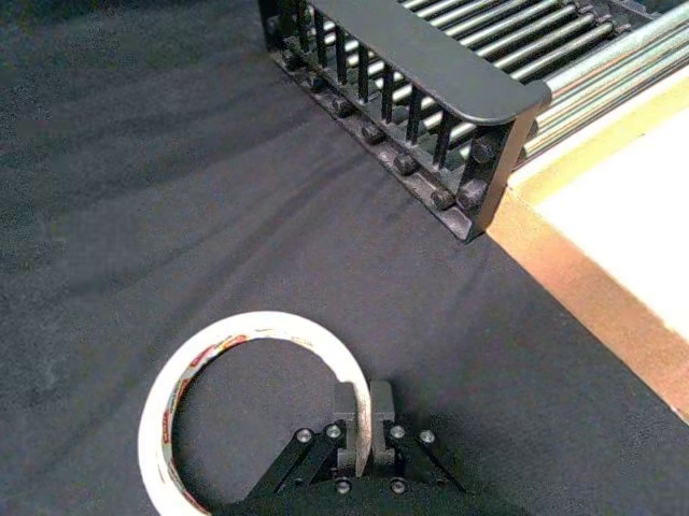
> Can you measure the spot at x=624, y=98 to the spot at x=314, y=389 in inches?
about 8.4 inches
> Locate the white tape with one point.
x=259, y=318
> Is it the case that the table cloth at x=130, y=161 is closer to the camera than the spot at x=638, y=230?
no
